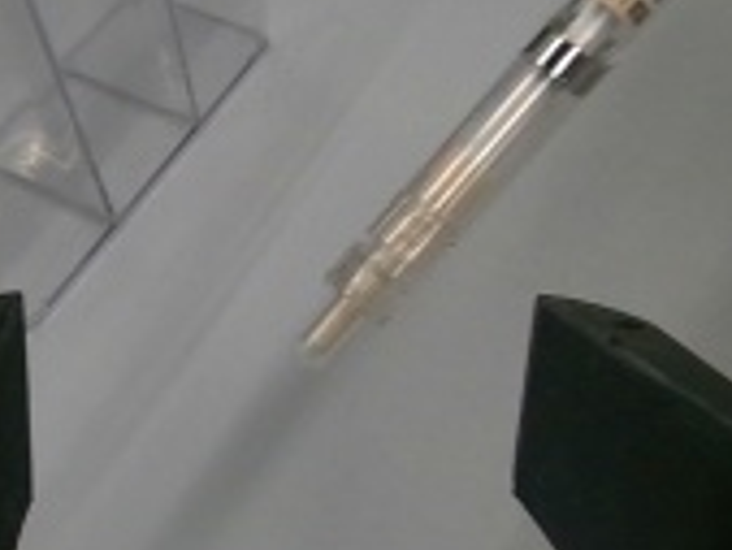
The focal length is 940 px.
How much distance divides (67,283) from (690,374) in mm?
196

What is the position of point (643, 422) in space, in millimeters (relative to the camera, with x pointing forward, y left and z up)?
(92, -25, -14)

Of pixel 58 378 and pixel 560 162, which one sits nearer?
pixel 58 378

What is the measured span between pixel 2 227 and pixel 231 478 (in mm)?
83

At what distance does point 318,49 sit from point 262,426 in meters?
0.130

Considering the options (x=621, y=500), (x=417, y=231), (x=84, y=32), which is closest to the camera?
(x=621, y=500)

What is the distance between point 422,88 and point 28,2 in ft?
0.416

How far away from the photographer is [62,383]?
9.22 inches

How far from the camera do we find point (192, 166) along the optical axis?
0.275 m

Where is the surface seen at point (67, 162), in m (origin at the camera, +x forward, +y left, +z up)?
(0.233, 0.076, 0.029)

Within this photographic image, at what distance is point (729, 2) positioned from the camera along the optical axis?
0.304 m

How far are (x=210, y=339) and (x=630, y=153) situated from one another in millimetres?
125

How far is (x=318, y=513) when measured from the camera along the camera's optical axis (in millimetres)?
214

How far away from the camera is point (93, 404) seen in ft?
0.757

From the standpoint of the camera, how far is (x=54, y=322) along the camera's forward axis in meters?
0.246

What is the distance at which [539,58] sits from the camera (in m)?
0.145

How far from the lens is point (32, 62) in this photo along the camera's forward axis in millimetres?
206

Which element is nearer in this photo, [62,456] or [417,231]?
[417,231]

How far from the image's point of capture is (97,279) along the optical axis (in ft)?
0.831

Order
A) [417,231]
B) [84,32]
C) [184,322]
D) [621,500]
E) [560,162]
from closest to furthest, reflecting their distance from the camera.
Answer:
[621,500], [417,231], [84,32], [184,322], [560,162]

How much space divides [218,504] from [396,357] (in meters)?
0.057

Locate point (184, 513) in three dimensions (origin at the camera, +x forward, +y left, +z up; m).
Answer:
(0.214, 0.043, -0.056)

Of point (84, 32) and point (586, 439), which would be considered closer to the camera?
point (586, 439)
